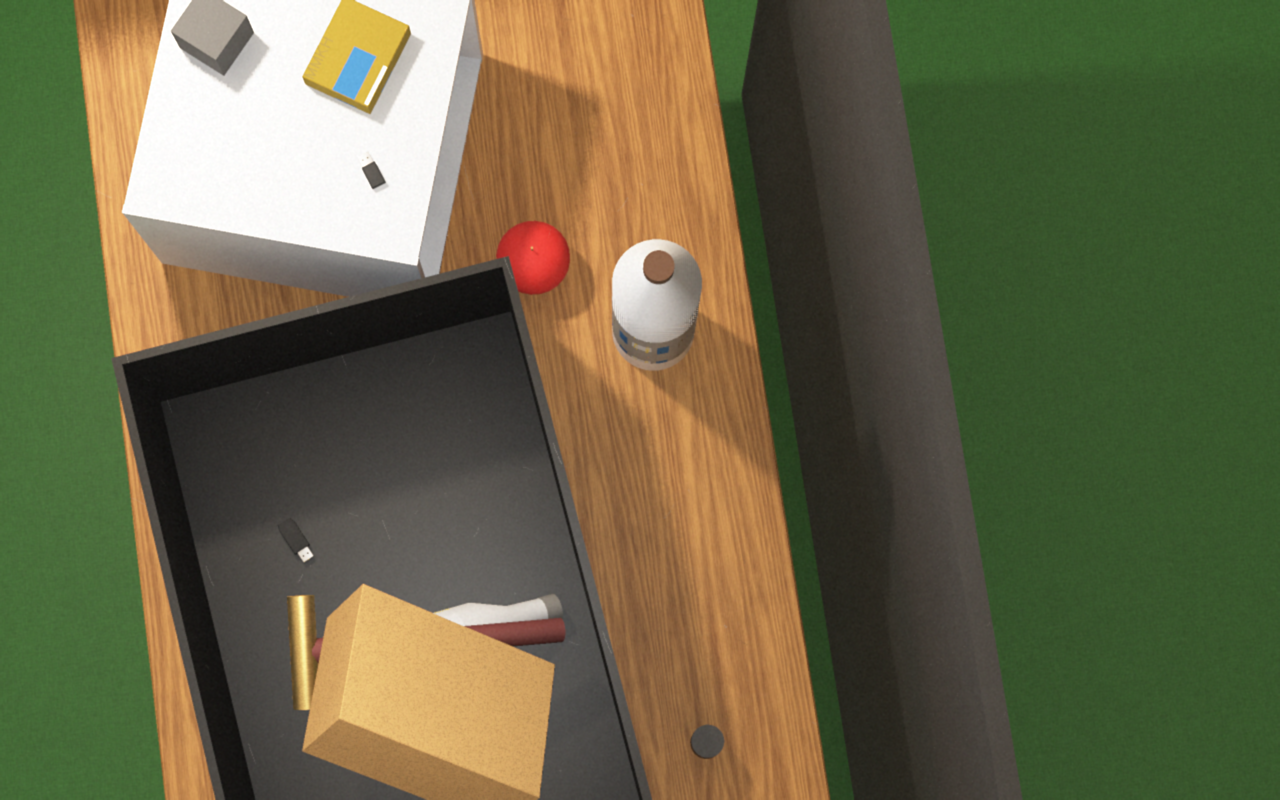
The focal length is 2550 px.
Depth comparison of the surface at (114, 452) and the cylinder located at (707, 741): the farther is the surface at (114, 452).
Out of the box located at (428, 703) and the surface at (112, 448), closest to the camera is the box located at (428, 703).
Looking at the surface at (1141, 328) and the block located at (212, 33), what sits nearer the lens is the block located at (212, 33).
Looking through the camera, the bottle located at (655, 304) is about 8ft away.
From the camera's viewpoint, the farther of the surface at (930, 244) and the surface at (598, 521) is the surface at (930, 244).
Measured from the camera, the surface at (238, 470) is 9ft away.
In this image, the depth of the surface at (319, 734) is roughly 8ft.
